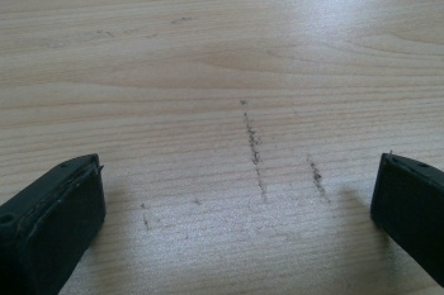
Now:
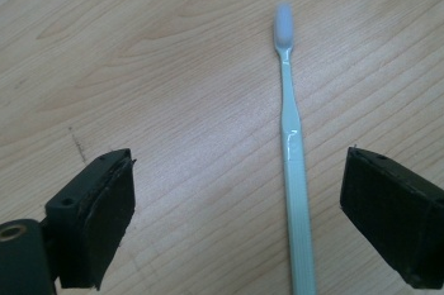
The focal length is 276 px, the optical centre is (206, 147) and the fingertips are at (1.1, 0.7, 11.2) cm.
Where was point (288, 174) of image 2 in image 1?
out of view
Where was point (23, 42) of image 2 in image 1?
out of view
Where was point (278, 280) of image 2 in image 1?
out of view
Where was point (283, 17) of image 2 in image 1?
out of view
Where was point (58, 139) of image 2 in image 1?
[218, 111]
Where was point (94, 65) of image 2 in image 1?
[304, 37]
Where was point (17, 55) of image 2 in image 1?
out of view
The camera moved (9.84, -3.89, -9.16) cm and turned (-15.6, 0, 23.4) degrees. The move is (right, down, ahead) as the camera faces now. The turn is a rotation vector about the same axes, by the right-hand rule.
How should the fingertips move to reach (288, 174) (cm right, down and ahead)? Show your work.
Match in image 1: out of view, so can't triangulate
Estimated depth ≈ 16.7 cm
Right of the camera = (x − centre x) × depth / focal length = (288 − 206) × 16.7 / 276 = 5.0 cm
Down from the camera = (y − centre y) × depth / focal length = (174 − 147) × 16.7 / 276 = 1.6 cm
Offset = (right, down, depth) − fingertips = (5.0, 1.6, 16.7) − (1.1, 0.7, 11.2) = (3.9, 0.9, 5.5) cm
Would closing now pinch that exact spot? no
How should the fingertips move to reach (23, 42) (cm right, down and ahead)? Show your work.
Match in image 1: out of view, so can't triangulate
Estimated depth ≈ 21.5 cm
Right of the camera ≈ -14.5 cm
Down from the camera ≈ -8.3 cm
Offset = (right, down, depth) − fingertips = (-14.5, -8.3, 21.5) − (1.1, 0.7, 11.2) = (-15.6, -9.0, 10.3) cm
Would closing now pinch that exact spot? no
